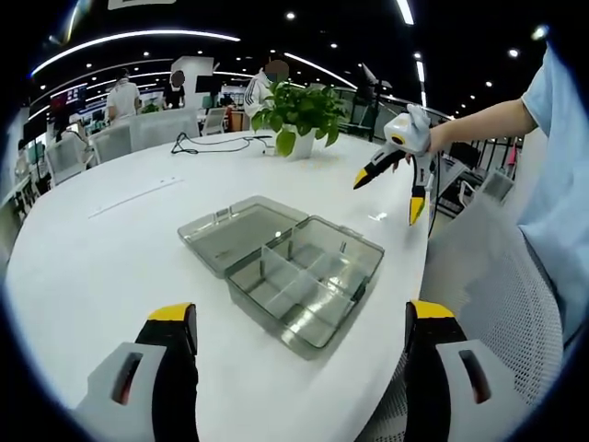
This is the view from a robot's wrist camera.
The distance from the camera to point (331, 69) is 398.5 centimeters.
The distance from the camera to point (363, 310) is 20.4 centimeters.
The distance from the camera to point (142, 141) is 71.3 centimeters.
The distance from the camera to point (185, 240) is 21.9 centimeters.
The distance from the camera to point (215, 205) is 35.6 centimeters.
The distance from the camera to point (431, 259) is 30.4 centimeters.
